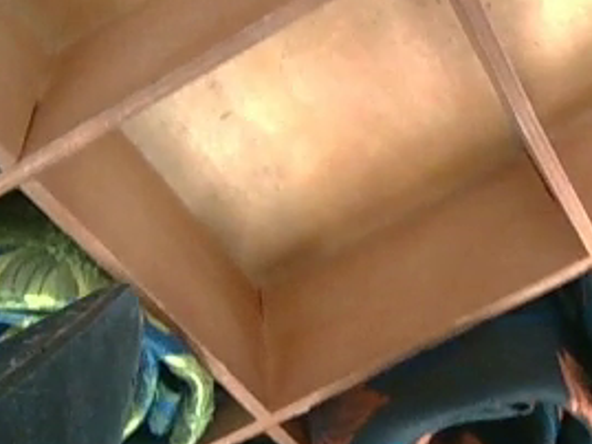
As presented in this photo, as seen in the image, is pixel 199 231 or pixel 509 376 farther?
pixel 199 231

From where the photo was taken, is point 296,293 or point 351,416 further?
point 296,293

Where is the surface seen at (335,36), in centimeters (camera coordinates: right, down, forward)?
(0.9, -4.2, 19.7)

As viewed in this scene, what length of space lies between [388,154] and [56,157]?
0.089 m

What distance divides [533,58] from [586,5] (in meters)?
0.017

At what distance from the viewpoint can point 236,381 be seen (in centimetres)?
19.5

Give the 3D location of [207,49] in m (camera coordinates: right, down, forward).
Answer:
(-0.015, -0.030, 0.150)

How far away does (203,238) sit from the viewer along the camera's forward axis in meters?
0.221

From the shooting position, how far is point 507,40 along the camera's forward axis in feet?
0.657

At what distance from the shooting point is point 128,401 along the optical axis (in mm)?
148

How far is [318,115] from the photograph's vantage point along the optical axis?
8.23 inches

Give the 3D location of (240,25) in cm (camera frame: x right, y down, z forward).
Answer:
(-0.9, -3.4, 14.9)

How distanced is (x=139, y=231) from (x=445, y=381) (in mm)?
73

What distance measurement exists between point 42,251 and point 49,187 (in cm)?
1.3

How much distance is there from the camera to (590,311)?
187 mm

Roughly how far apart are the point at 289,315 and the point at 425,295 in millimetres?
39

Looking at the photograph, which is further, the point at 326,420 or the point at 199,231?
the point at 199,231

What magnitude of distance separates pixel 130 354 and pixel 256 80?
80mm

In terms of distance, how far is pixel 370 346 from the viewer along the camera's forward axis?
0.659 ft

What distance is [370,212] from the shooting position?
8.95 inches

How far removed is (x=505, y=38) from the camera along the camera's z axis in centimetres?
20.0
